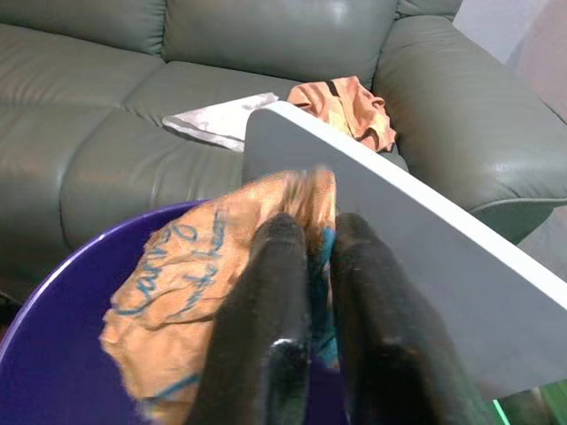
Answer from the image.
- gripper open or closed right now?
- mostly closed
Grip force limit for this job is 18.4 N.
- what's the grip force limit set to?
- 18.4 N
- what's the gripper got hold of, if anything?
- crumpled orange sheet with blue writing
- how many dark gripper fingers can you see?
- two
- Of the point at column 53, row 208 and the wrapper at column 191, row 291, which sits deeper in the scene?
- The point at column 53, row 208
